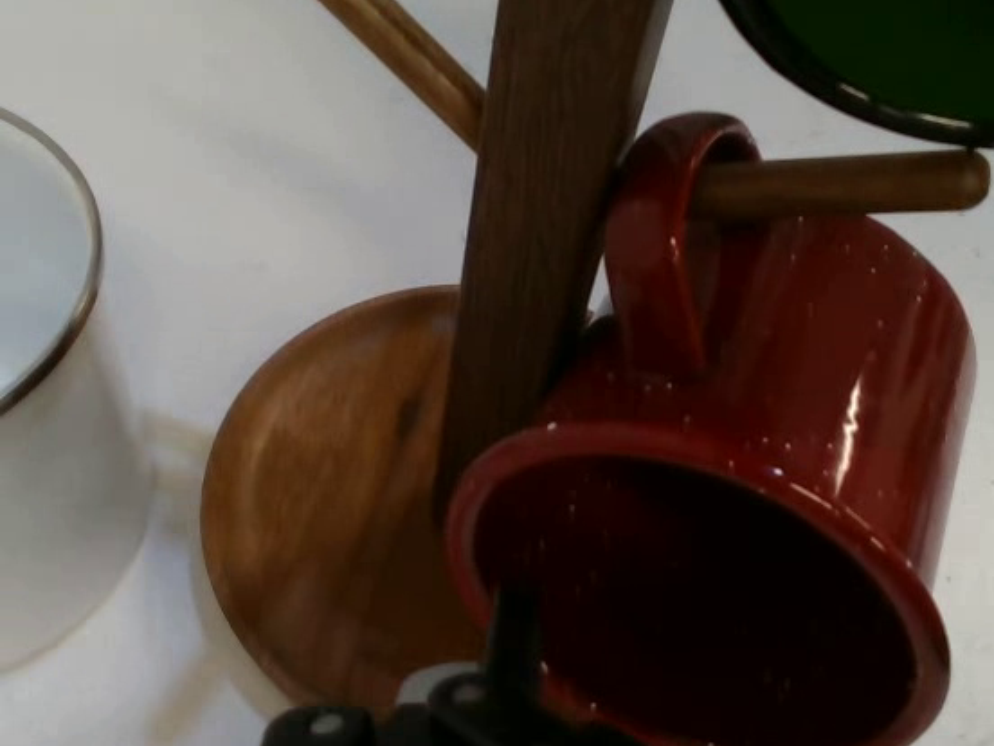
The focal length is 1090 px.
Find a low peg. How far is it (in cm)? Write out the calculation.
Pixel: (849, 179)
Edge pixels: (695, 192), (990, 179)
Size in the image = √((990 − 695)² + (192 − 179)²) = 295 px
True size ≈ 4.8 cm
Distance = focal length × true size ÷ size in the image = 1090 × 4.8 ÷ 295 = 17.7 cm
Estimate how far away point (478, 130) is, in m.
0.199
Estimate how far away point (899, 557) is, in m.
0.179
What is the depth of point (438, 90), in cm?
19.7
